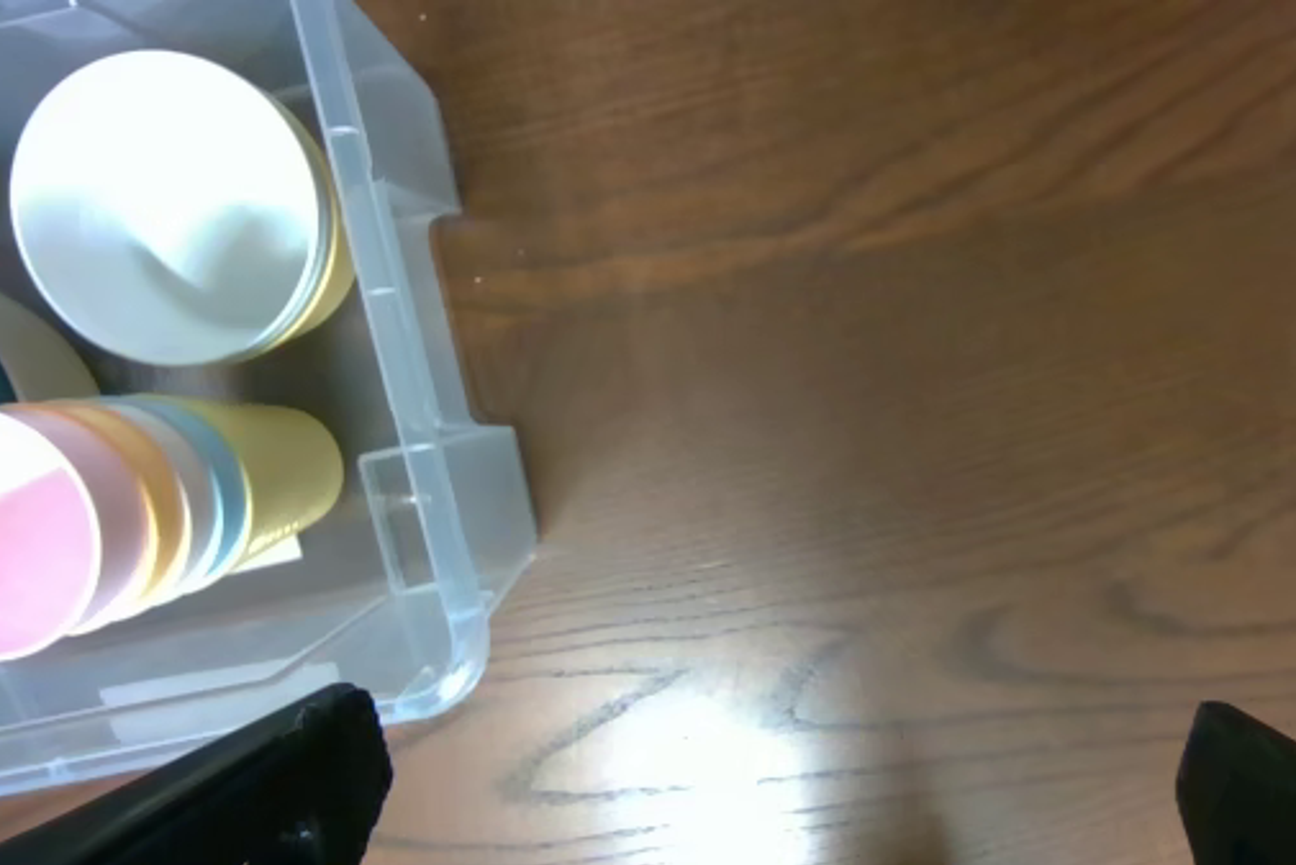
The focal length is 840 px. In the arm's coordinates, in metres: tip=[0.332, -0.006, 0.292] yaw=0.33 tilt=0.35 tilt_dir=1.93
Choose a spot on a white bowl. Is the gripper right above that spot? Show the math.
White bowl: at (170, 196)
Going straight down, the gripper lands at: (781, 482)
Gap right in the picture ~ -0.256 m
Gap up in the picture ~ 0.124 m
Picture right, in the arm's axes = (cos(yaw), sin(yaw)) = (cos(0.33), sin(0.33)) = (0.946, 0.324)
Picture up, in the arm's axes = (-sin(yaw), cos(yaw)) = (-0.324, 0.946)
Move = gap right * picture right + gap up * picture up = -0.256 * (0.946, 0.324) + 0.124 * (-0.324, 0.946) = (-0.282, 0.034) m
Target = tip + move = (0.332, -0.006) + (-0.282, 0.034) = (0.050, 0.028) m
Distance to move = sqrt((-0.282)**2 + 0.034**2) = 0.284 m
Lined up (within 0.02 m)? 0.284 >= 0.02, so no
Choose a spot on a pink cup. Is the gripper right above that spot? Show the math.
Pink cup: at (26, 522)
Going straight down, the gripper lands at: (781, 482)
Gap right in the picture ~ -0.221 m
Gap up in the picture ~ 0.004 m
Picture right, in the arm's axes = (cos(yaw), sin(yaw)) = (cos(0.33), sin(0.33)) = (0.946, 0.324)
Picture up, in the arm's axes = (-sin(yaw), cos(yaw)) = (-0.324, 0.946)
Move = gap right * picture right + gap up * picture up = -0.221 * (0.946, 0.324) + 0.004 * (-0.324, 0.946) = (-0.210, -0.068) m
Target = tip + move = (0.332, -0.006) + (-0.210, -0.068) = (0.122, -0.074) m
Distance to move = sqrt((-0.210)**2 + (-0.068)**2) = 0.221 m
Lined up (within 0.02 m)? 0.221 >= 0.02, so no
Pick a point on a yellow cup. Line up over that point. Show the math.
Yellow cup: at (278, 437)
Going straight down, the gripper lands at: (781, 482)
Gap right in the picture ~ -0.210 m
Gap up in the picture ~ 0.023 m
Picture right, in the arm's axes = (cos(yaw), sin(yaw)) = (cos(0.33), sin(0.33)) = (0.946, 0.324)
Picture up, in the arm's axes = (-sin(yaw), cos(yaw)) = (-0.324, 0.946)
Move = gap right * picture right + gap up * picture up = -0.210 * (0.946, 0.324) + 0.023 * (-0.324, 0.946) = (-0.206, -0.046) m
Target = tip + move = (0.332, -0.006) + (-0.206, -0.046) = (0.126, -0.052) m
Distance to move = sqrt((-0.206)**2 + (-0.046)**2) = 0.211 m
Lined up before moving (within 0.02 m)? 0.211 >= 0.02, so no
